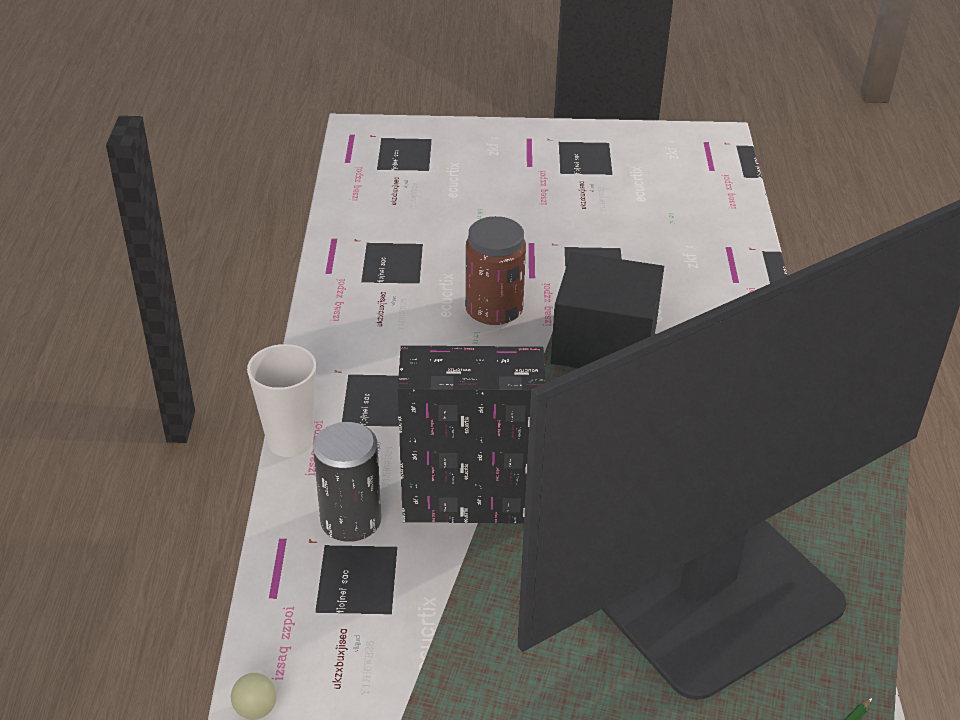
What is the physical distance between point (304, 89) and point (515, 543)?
275.8 cm

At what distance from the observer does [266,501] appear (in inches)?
56.44

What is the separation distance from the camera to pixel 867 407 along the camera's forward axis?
4.165 feet

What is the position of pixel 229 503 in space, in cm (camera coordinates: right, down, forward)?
(-50.8, 29.1, 264.1)

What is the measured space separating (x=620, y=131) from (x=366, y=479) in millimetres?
906

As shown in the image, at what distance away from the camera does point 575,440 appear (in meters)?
1.02

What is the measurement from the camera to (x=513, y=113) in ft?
12.50

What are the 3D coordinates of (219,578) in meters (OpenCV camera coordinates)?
(-0.499, 0.419, 2.496)

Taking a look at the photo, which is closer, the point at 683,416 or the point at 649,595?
the point at 683,416

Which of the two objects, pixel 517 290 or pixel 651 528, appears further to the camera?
pixel 517 290

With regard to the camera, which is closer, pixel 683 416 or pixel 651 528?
pixel 683 416

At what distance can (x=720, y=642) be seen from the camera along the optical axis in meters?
1.29

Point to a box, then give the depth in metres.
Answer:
[465,431], 1.322 metres

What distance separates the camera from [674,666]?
126.5 cm

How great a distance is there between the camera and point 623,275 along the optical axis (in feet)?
5.22

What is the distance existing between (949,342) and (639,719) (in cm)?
209.2

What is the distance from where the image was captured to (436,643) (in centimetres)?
129.4

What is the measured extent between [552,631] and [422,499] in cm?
26.9
